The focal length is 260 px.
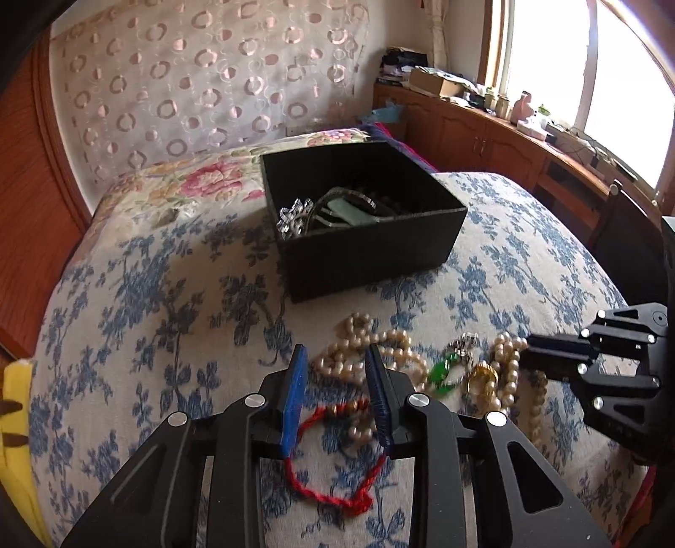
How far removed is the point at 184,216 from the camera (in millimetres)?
622

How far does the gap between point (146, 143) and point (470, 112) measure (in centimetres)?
211.4

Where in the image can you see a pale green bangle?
(350,208)

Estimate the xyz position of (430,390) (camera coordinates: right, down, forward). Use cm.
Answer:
(5.4, 6.1, 13.6)

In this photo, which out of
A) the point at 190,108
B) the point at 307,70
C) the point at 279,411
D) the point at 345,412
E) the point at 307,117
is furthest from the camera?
the point at 307,117

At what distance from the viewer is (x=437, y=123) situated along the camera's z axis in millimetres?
1317

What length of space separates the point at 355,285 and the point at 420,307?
0.048 m

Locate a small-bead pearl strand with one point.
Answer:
[397,337]

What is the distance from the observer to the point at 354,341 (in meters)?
0.149

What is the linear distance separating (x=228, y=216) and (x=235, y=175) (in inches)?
31.70

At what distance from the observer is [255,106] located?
147.7 centimetres

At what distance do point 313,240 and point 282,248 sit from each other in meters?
0.017

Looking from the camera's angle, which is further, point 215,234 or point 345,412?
point 215,234

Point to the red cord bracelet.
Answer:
(329, 489)

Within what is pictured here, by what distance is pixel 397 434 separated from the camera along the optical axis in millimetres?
64

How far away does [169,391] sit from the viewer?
0.418ft

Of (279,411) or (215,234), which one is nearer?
(279,411)

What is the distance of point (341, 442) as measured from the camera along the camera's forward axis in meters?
0.118

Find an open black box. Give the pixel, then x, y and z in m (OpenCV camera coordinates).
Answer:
[371, 257], at (0.022, -0.019, 0.162)

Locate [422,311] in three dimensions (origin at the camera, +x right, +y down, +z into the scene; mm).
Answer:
(59, 17, 172)

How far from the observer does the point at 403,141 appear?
1.629m
